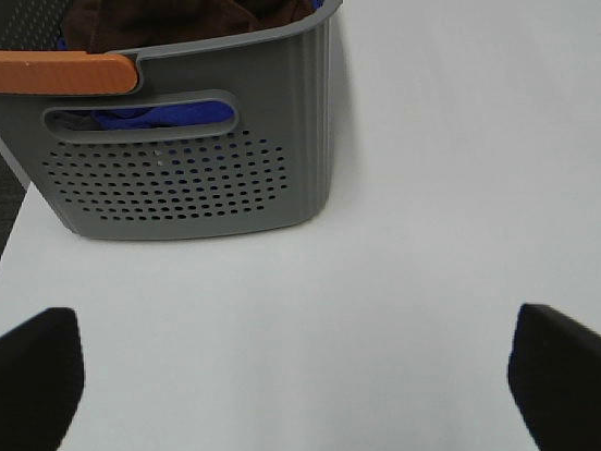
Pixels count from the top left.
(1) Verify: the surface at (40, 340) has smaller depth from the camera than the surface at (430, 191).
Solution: yes
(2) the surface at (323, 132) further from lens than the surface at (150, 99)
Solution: yes
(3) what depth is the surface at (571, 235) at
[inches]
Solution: 16.9 inches
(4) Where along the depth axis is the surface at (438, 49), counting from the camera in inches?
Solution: 23.6 inches
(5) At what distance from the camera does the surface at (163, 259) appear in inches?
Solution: 17.5 inches
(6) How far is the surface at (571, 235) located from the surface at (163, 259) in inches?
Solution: 12.9 inches
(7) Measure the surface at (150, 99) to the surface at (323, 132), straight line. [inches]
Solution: 5.0 inches
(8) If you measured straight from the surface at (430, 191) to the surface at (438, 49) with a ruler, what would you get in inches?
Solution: 8.4 inches
